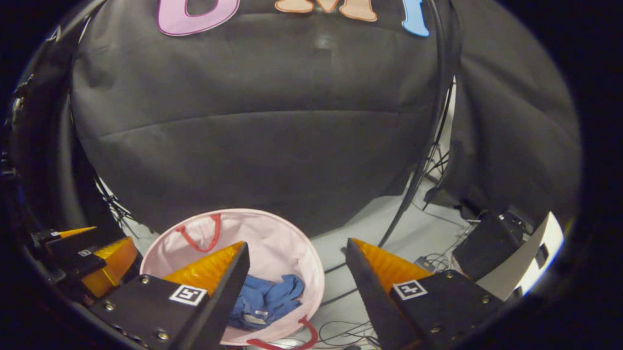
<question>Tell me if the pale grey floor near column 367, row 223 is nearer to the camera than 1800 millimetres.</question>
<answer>yes</answer>
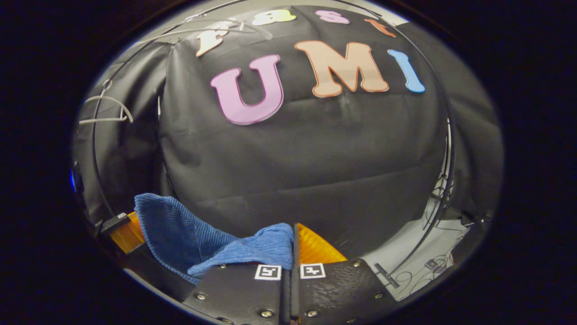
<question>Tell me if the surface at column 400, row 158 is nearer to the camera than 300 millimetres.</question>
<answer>no</answer>
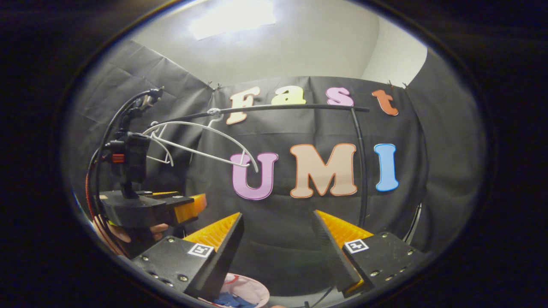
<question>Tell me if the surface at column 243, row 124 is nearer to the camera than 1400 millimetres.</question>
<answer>yes</answer>
